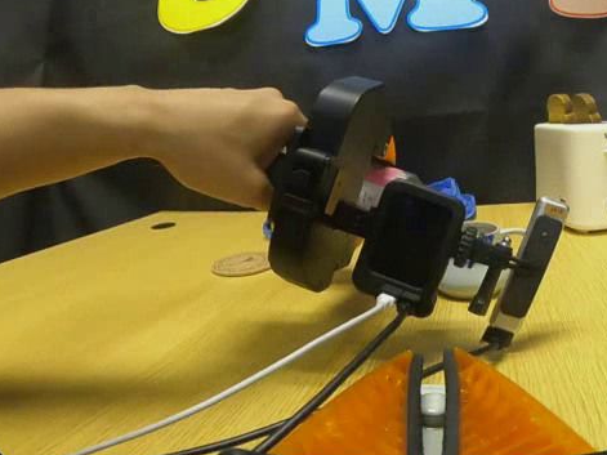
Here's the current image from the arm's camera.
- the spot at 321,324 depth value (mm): 370
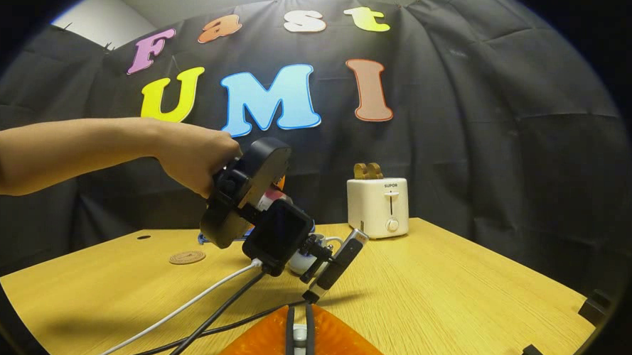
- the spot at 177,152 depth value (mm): 190
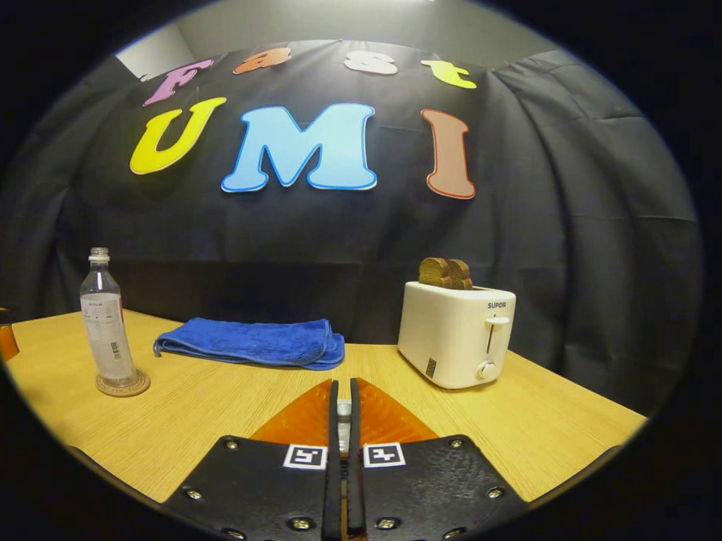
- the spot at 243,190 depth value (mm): 459
